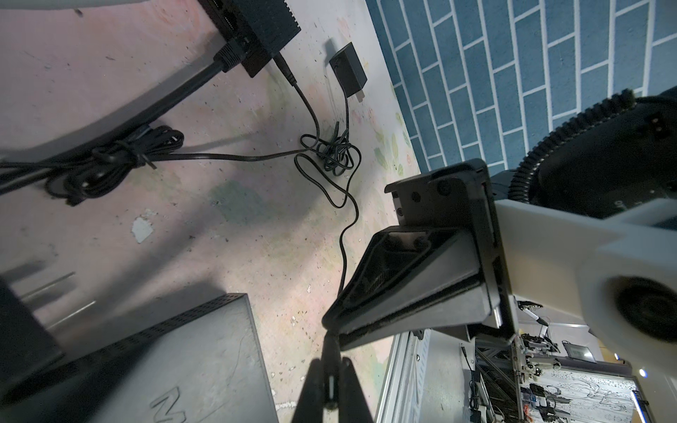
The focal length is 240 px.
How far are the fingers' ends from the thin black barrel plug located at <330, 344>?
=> 0.8 centimeters
